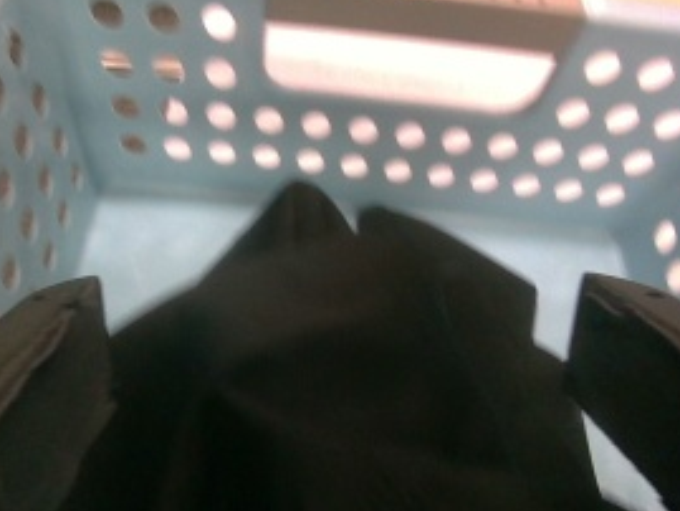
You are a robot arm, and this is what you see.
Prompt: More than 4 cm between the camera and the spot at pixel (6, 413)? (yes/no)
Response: Yes.

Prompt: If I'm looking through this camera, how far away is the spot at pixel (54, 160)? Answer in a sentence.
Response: The camera sees the spot at pixel (54, 160) at a depth of 14.9 cm.

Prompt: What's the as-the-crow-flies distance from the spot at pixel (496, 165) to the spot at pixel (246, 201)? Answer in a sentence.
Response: The estimated distance from the spot at pixel (246, 201) to the spot at pixel (496, 165) is 8.5 cm.

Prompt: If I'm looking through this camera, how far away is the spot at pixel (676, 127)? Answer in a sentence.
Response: The range from the camera to the spot at pixel (676, 127) is 17.3 cm.

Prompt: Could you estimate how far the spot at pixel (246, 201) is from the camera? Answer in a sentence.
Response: The spot at pixel (246, 201) appears at a camera distance of 19.3 cm.

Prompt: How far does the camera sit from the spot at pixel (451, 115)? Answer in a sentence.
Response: The spot at pixel (451, 115) sits 16.8 cm from the camera.

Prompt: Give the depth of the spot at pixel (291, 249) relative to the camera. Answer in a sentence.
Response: In this image, the depth of the spot at pixel (291, 249) is roughly 17.1 cm.

